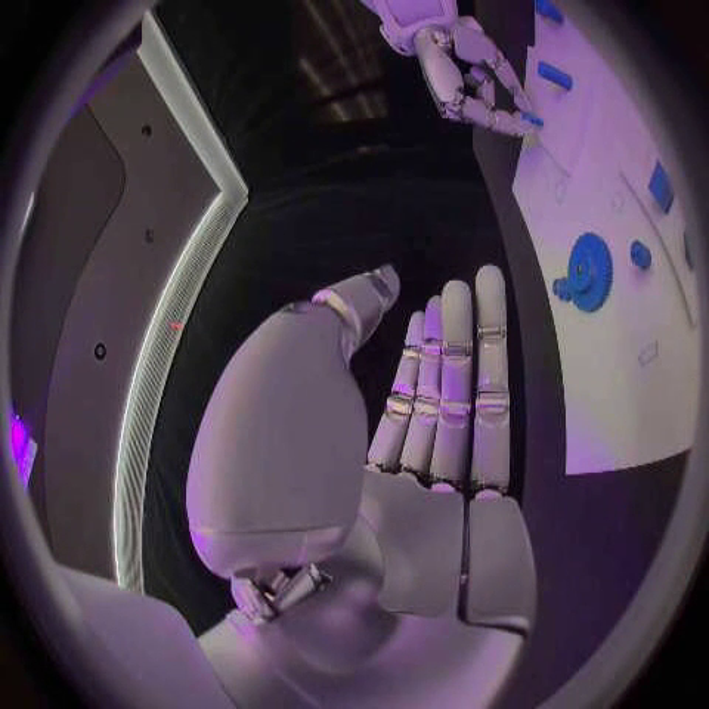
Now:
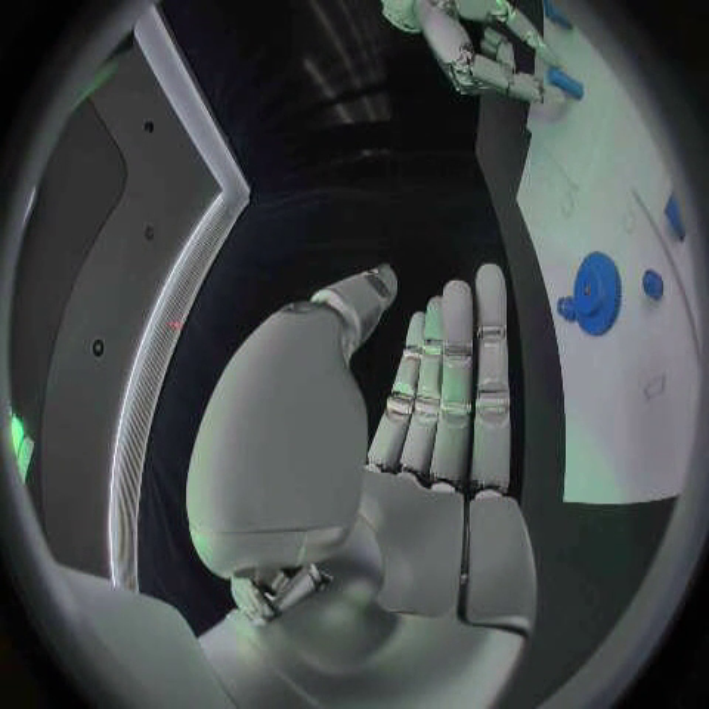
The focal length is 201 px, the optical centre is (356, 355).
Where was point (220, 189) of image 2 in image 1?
[219, 190]
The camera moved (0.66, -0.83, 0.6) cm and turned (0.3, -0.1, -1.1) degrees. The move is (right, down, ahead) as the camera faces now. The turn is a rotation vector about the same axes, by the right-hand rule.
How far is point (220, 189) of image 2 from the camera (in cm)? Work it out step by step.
In image 1: (219, 190)
Lens distortion: too large to triangulate
Depth ~ 110.8 cm
